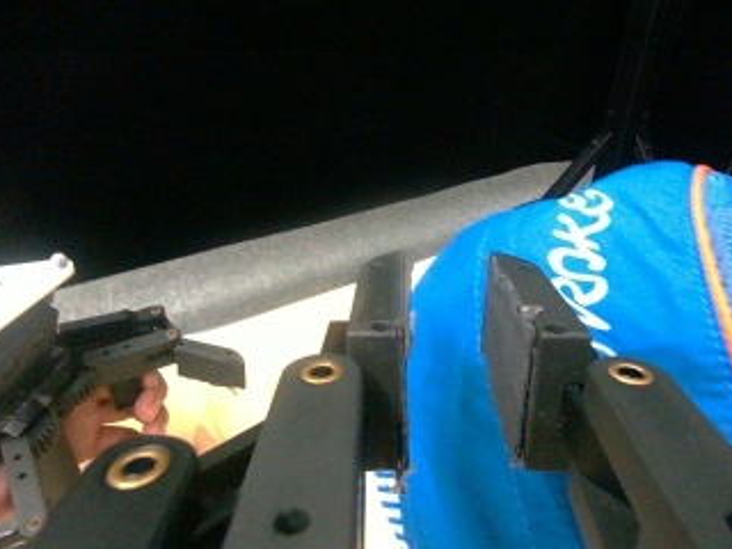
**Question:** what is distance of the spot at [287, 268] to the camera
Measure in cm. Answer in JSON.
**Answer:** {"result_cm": 131.3}

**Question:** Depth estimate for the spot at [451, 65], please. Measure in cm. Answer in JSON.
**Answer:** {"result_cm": 117.0}

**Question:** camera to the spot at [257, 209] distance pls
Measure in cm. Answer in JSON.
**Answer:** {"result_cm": 128.6}

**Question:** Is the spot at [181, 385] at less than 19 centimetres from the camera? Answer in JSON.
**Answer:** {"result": false}

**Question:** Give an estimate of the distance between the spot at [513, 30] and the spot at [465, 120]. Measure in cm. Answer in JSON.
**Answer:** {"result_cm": 23.6}

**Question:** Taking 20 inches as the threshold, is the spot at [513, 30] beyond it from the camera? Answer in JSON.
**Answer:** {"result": true}

